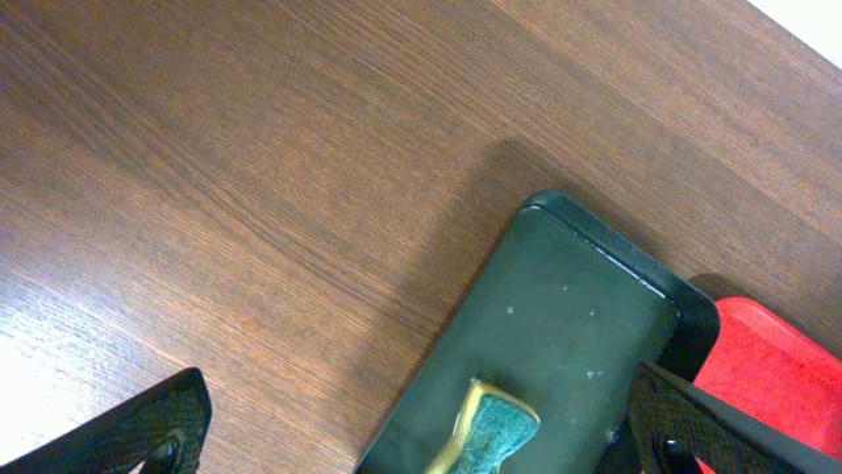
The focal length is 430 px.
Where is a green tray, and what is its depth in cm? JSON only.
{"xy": [576, 310], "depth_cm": 35.5}
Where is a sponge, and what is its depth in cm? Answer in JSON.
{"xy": [497, 421], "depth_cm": 31.4}
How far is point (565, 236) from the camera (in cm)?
35.5
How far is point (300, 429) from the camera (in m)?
0.324
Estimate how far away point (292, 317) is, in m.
0.327
